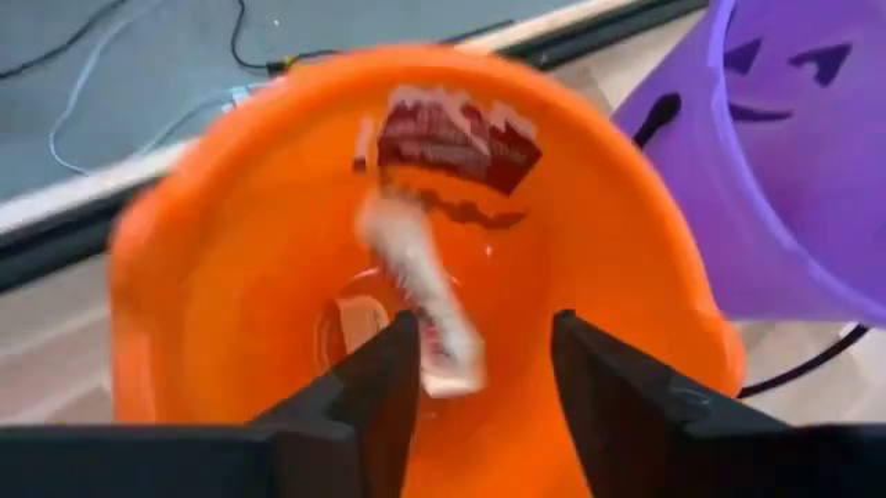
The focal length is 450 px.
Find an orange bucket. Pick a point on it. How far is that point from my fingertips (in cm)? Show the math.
Where the fingertips would meet: at (488, 331), depth: about 11.0 cm
Orange bucket: at (241, 260), depth: about 14.5 cm
Forward = object depth - fingertip depth = 14.5 - 11.0 = 3.5 cm
Right of the fingertips: about -7.7 cm
Down from the fingertips: about -1.7 cm
Straight-line distance = sqrt(forward^2 + right^2 + down^2) = sqrt(3.5^2 + (-7.7)^2 + (-1.7)^2) = 8.6 cm
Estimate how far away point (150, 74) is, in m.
1.08
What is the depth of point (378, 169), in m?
0.18
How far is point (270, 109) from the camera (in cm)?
12.3
